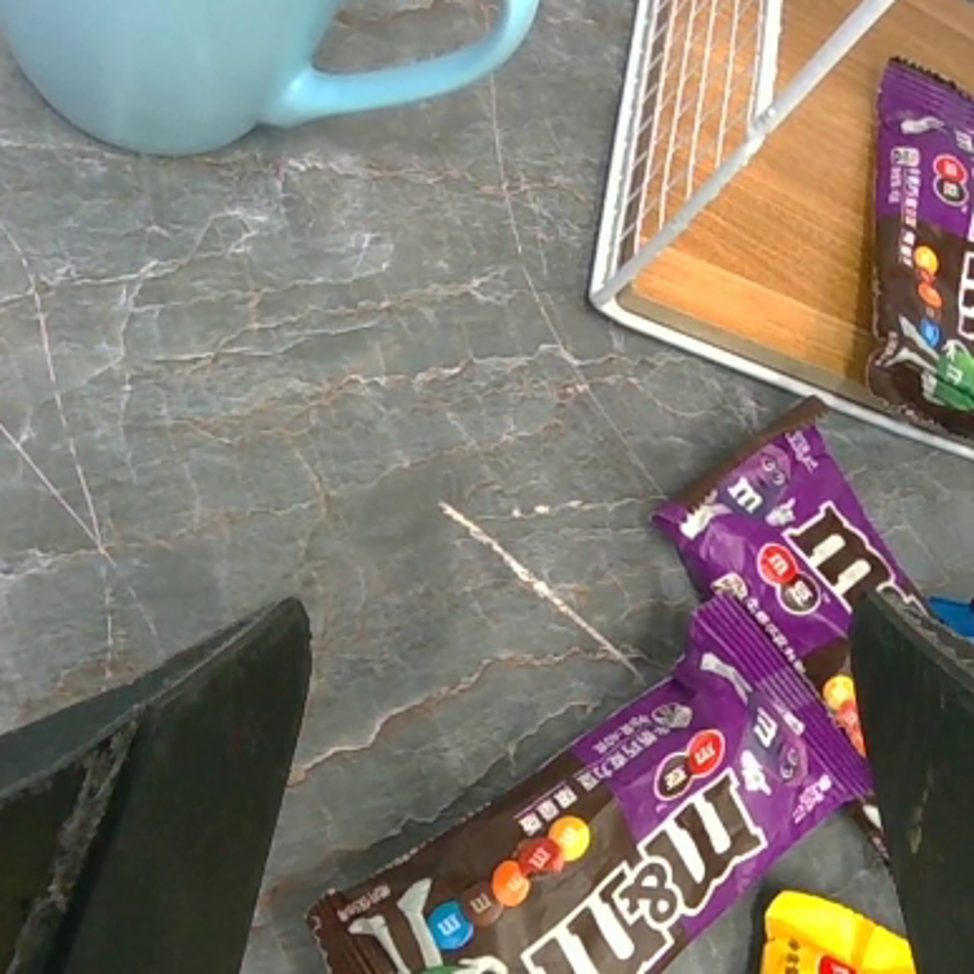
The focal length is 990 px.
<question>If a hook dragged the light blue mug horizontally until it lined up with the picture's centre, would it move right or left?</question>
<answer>Right.</answer>
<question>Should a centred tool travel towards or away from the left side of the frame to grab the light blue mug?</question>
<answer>Towards.</answer>
